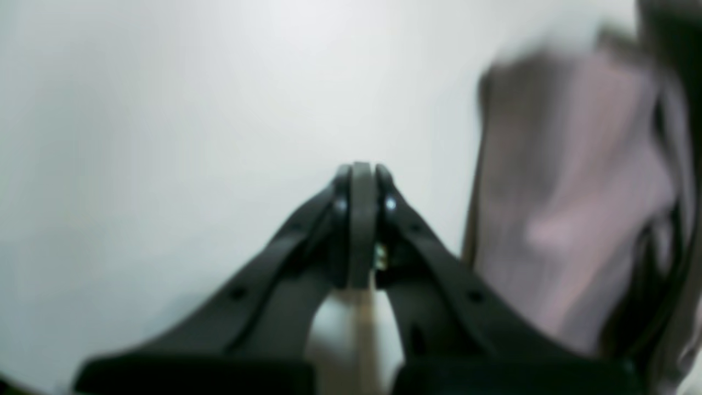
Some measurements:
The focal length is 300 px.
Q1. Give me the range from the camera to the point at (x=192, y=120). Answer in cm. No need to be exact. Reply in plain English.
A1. Close to 12 centimeters.

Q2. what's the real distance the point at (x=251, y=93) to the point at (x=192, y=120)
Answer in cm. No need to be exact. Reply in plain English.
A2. It's about 3 centimeters.

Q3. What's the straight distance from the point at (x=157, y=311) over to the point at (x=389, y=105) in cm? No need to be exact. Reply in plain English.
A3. Around 14 centimeters, point to point.

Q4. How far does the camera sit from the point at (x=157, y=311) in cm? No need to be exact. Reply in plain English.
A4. Around 13 centimeters.

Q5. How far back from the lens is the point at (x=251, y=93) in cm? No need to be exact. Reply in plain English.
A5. Roughly 13 centimeters.

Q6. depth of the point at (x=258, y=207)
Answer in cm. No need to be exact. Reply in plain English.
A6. Around 13 centimeters.

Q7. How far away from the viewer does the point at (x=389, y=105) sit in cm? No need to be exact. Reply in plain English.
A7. Somewhere near 14 centimeters.

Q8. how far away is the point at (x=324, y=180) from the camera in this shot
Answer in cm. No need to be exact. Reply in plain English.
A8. 14 centimeters, roughly.

